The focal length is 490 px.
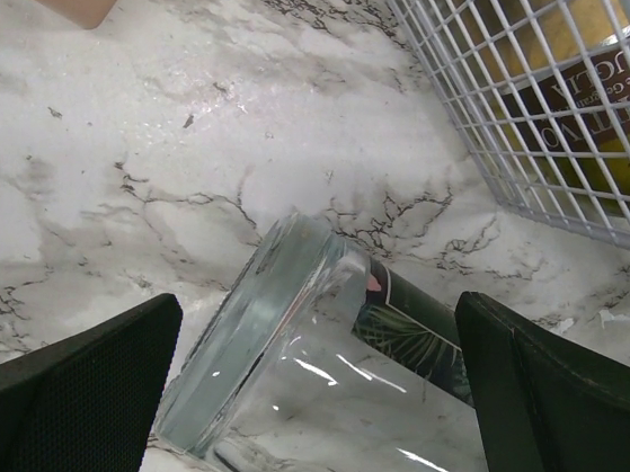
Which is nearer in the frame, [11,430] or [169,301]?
[11,430]

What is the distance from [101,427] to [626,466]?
0.095 m

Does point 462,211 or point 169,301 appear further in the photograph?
point 462,211

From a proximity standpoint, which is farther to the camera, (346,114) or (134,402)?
(346,114)

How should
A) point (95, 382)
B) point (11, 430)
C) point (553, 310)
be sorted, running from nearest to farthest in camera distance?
point (11, 430), point (95, 382), point (553, 310)

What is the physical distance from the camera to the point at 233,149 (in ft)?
0.705

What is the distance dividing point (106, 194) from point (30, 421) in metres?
0.152

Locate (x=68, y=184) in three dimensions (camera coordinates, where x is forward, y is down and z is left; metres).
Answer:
(0.216, -0.022, 0.106)

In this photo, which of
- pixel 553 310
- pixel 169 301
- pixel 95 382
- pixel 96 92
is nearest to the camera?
pixel 95 382

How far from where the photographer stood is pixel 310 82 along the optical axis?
21.1 cm

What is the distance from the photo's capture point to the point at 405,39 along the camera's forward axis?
8.24 inches

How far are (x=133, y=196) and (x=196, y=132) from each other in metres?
0.039

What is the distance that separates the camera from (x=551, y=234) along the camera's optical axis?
0.225m

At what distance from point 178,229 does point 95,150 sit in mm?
48

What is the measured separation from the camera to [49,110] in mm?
211

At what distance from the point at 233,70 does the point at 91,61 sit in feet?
0.192

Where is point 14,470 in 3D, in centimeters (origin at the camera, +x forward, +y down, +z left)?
(7.6, 3.6, 4.6)

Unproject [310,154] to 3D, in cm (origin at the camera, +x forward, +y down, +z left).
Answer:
(21.6, -3.6, 0.2)

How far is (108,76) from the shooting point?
0.686 feet

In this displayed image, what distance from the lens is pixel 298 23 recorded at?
20.7 centimetres

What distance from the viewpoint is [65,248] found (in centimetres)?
22.0

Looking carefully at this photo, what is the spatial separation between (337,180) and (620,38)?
0.137m

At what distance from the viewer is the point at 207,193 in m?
0.218
